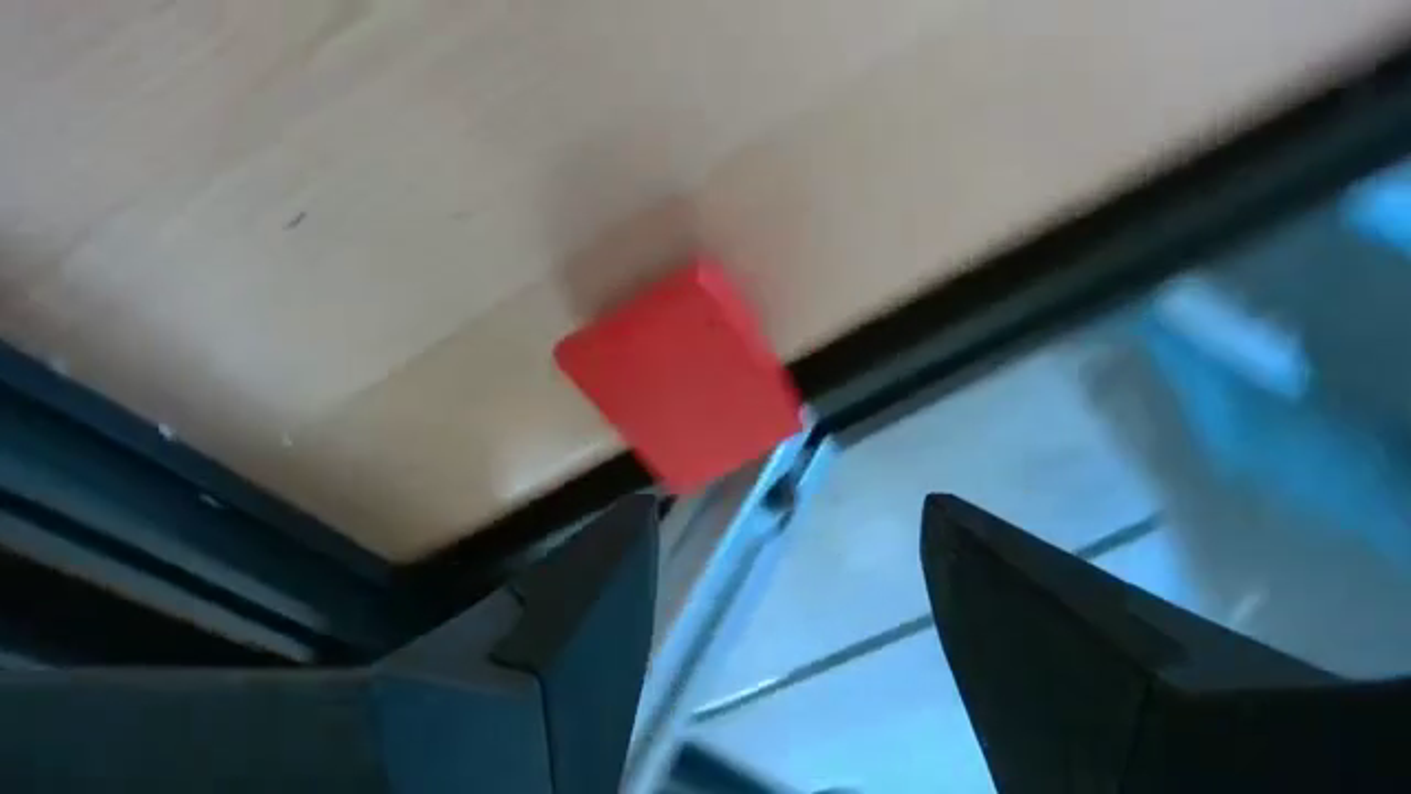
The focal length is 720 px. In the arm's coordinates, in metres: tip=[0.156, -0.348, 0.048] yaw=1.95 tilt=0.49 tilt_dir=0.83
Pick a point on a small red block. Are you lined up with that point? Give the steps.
Small red block: at (677, 378)
Spot straight below the gripper: (722, 372)
Offset right in the image ≈ -0.008 m
Offset up in the image ≈ -0.001 m
Image right, in the arm's axes = (cos(yaw), sin(yaw)) = (cos(1.95), sin(1.95)) = (-0.370, 0.929)
Image up, in the arm's axes = (-sin(yaw), cos(yaw)) = (-0.929, -0.370)
Move = offset right × image right + offset up × image up = -0.008 × (-0.370, 0.929) + (-0.001) × (-0.929, -0.370) = (0.004, -0.007) m
Target = tip + move = (0.156, -0.348) + (0.004, -0.007) = (0.160, -0.355) m
Length of the move = √(0.004² + (-0.007)²) = 0.008 m
Lined up (within 0.02 m)? 0.008 < 0.02, so yes
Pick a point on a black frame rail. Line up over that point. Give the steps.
Black frame rail: at (1054, 261)
Spot straight below the gripper: (722, 372)
Offset right in the image ≈ 0.073 m
Offset up in the image ≈ 0.008 m
Image right, in the arm's axes = (cos(yaw), sin(yaw)) = (cos(1.95), sin(1.95)) = (-0.370, 0.929)
Image up, in the arm's axes = (-sin(yaw), cos(yaw)) = (-0.929, -0.370)
Move = offset right × image right + offset up × image up = 0.073 × (-0.370, 0.929) + 0.008 × (-0.929, -0.370) = (-0.034, 0.065) m
Target = tip + move = (0.156, -0.348) + (-0.034, 0.065) = (0.122, -0.283) m
Length of the move = √((-0.034)² + 0.065²) = 0.073 m
Already lined up (within 0.02 m)? 0.073 ≥ 0.02, so no
